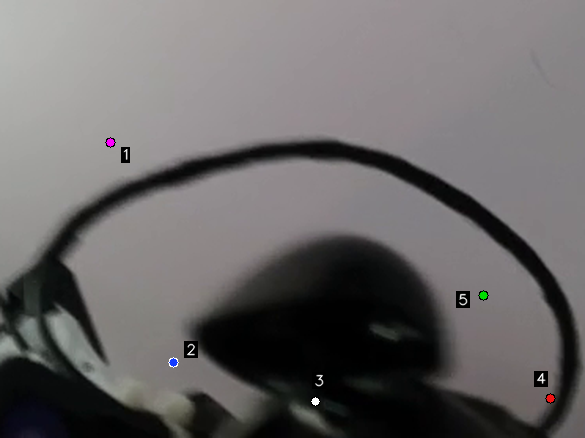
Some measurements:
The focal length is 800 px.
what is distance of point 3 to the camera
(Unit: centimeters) 9.8
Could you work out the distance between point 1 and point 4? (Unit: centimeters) 41.8
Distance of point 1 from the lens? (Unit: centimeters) 64.4
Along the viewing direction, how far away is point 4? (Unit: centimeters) 63.8
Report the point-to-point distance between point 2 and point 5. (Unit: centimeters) 26.0
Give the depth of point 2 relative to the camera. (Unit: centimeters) 66.4
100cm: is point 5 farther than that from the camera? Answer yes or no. No
